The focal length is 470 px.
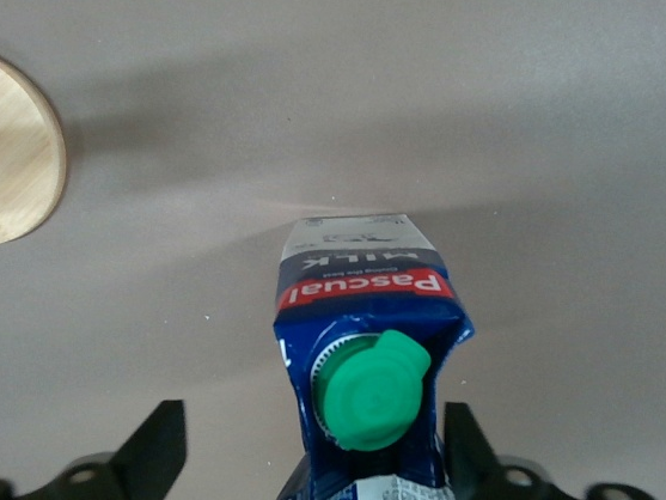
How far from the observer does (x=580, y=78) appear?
0.296m

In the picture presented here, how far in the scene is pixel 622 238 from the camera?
12.65 inches

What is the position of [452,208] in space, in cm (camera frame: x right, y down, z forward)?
(8.2, -2.8, 31.6)

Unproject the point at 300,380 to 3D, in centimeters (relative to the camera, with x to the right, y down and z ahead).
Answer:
(-0.9, 3.8, 13.3)

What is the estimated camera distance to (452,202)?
0.315 meters

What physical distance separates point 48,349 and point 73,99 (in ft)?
0.584

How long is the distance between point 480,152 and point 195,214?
7.71 inches

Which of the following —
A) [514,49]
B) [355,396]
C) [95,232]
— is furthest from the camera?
[95,232]

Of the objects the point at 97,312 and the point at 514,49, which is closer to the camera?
the point at 514,49

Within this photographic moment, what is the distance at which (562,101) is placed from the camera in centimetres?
30.0

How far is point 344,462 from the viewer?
13.5 cm

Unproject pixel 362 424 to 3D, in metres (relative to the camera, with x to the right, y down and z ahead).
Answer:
(0.008, 0.048, 0.127)

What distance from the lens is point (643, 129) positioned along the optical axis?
0.998 ft

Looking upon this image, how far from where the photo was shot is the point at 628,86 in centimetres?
29.8

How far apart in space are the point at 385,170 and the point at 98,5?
20.4 centimetres

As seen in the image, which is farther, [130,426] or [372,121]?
[130,426]

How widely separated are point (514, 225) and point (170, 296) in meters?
0.246

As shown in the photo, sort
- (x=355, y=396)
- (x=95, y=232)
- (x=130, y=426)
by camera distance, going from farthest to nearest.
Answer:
1. (x=130, y=426)
2. (x=95, y=232)
3. (x=355, y=396)

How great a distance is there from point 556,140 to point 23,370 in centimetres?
41.2

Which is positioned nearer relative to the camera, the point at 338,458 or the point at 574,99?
the point at 338,458

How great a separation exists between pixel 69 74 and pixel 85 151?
0.047 meters

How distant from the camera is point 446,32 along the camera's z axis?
29.0 cm

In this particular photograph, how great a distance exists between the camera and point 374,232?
23.5 cm
